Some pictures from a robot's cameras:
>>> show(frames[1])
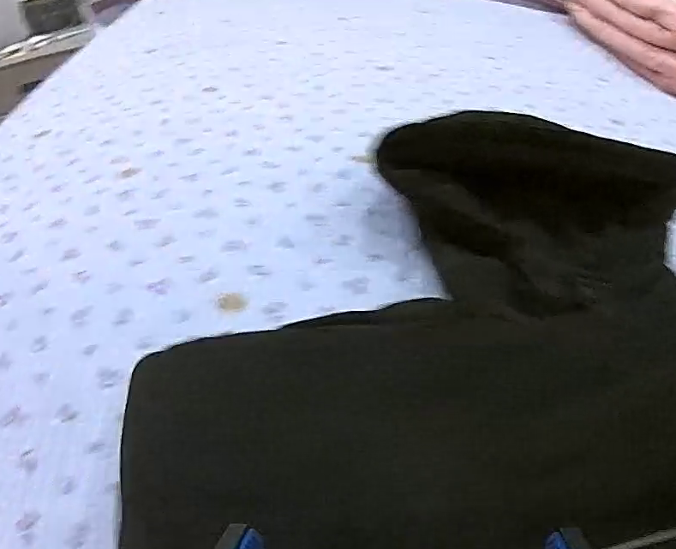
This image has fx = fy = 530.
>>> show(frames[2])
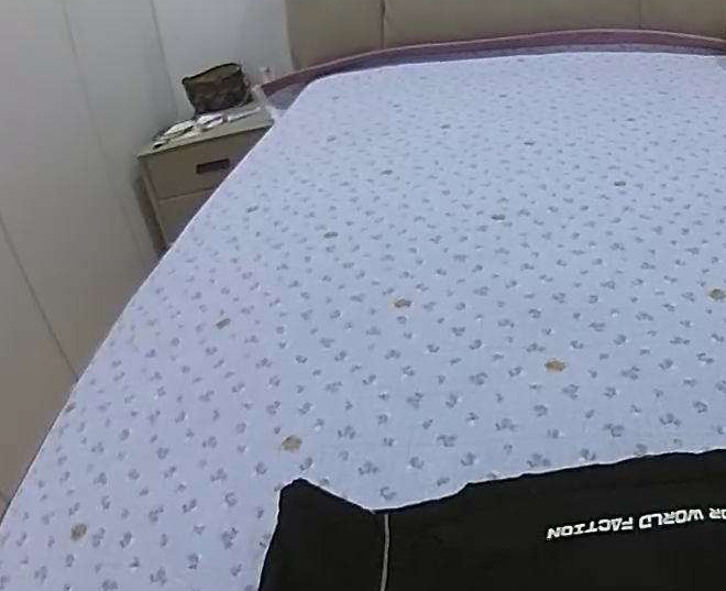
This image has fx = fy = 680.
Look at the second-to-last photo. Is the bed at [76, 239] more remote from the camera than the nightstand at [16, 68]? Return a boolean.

false

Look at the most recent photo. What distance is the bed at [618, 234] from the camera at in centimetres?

That's 80.4 cm.

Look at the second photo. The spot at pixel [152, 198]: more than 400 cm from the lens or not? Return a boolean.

false

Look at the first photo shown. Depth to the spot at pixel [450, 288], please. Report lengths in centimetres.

About 34.0 cm from the camera.

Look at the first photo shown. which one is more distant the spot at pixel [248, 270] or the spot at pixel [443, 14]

The spot at pixel [443, 14], it's more distant.

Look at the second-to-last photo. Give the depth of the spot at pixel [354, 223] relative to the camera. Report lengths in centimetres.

I'd say 44.0 cm.

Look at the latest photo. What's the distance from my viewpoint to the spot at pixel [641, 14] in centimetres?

I'd estimate 160.4 cm.

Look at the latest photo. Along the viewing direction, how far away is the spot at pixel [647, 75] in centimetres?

I'd estimate 143.2 cm.

